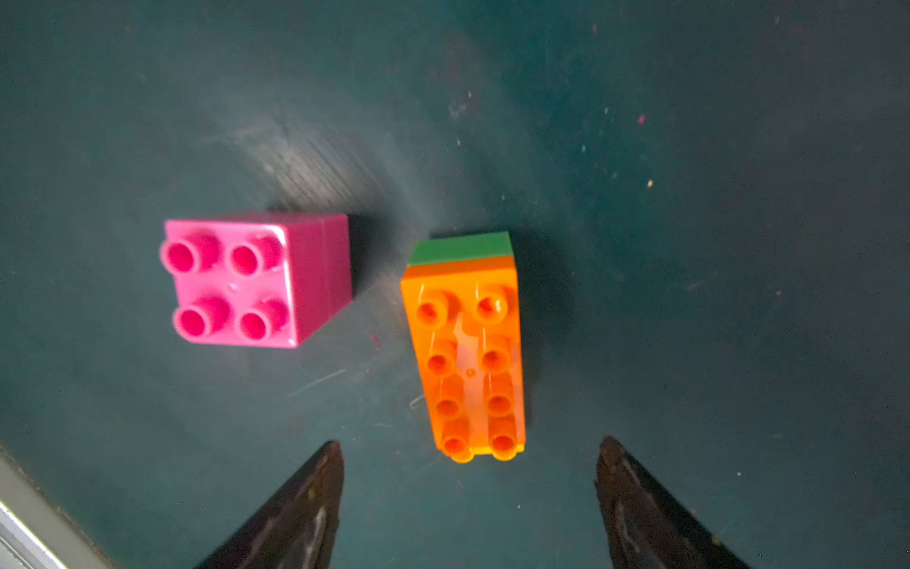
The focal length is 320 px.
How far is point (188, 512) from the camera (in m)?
0.156
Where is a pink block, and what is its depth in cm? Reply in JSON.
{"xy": [260, 269], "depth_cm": 8.0}
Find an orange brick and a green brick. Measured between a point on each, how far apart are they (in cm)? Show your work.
Orange brick: at (462, 295), depth ≈ 9.3 cm
Green brick: at (485, 245), depth ≈ 10.6 cm
Offset in the image plane ≈ 1.7 cm
Depth offset = 10.6 - 9.3 = 1.3 cm
Total distance = sqrt(offset in the image plane^2 + depth offset^2) = sqrt(1.7^2 + 1.3^2) = 2.1 cm
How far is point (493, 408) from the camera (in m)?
0.102
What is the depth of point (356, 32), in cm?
10.8
